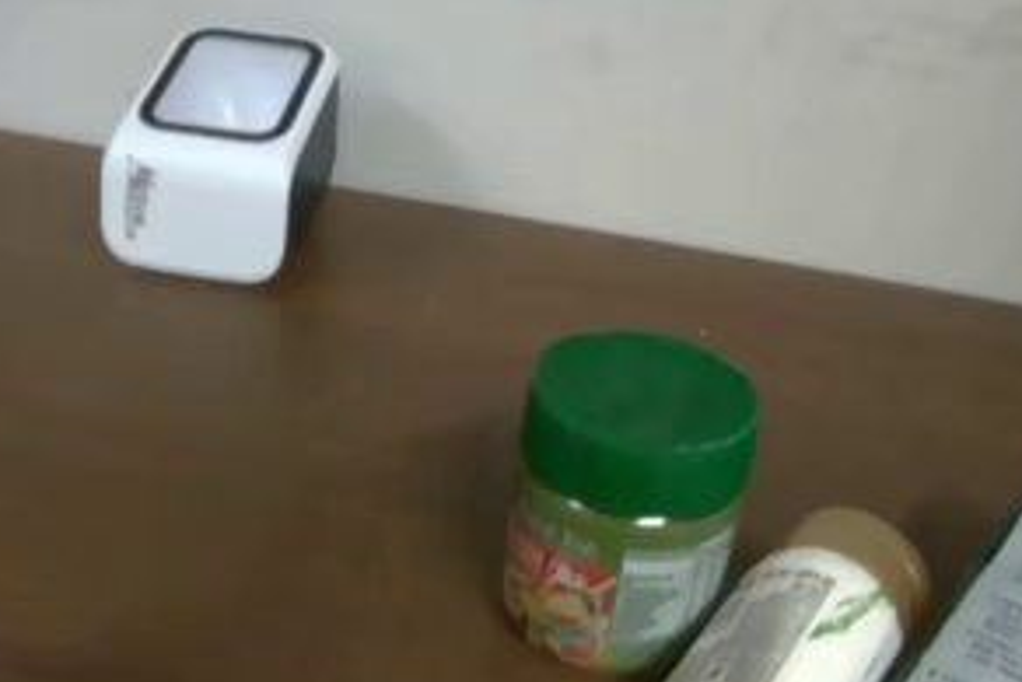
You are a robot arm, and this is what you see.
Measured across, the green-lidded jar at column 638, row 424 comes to 2.4 inches.
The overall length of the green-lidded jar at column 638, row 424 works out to 3.9 inches.
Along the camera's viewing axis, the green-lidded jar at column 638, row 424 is 12.1 inches out.
